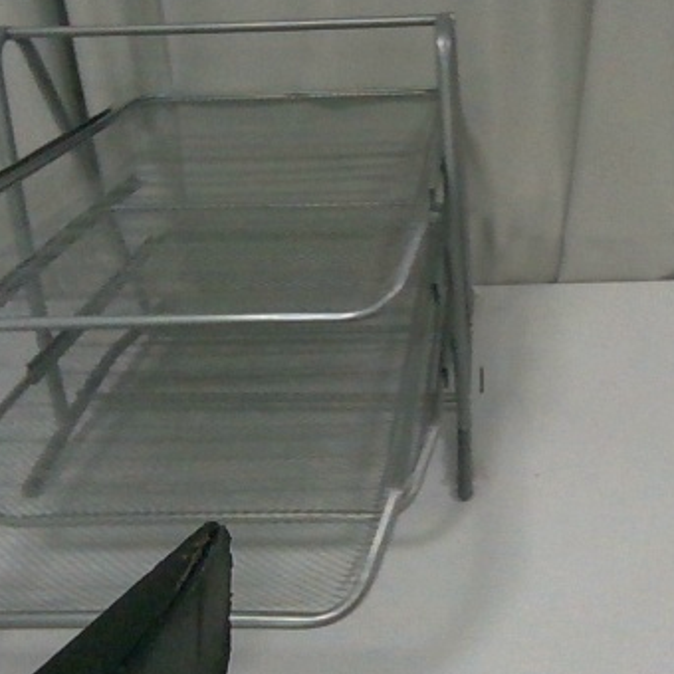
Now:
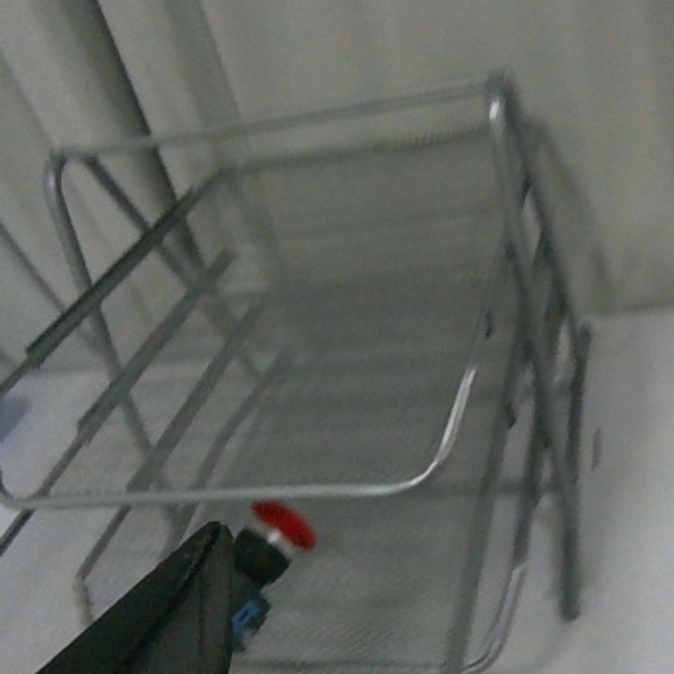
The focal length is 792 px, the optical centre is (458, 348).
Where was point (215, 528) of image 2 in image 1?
on the gripper
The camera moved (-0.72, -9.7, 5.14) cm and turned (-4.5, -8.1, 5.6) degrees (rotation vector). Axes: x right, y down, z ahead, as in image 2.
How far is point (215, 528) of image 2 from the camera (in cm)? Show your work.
Same point in image 1: it moves with the camera, so can't triangulate
Depth: about 9.6 cm
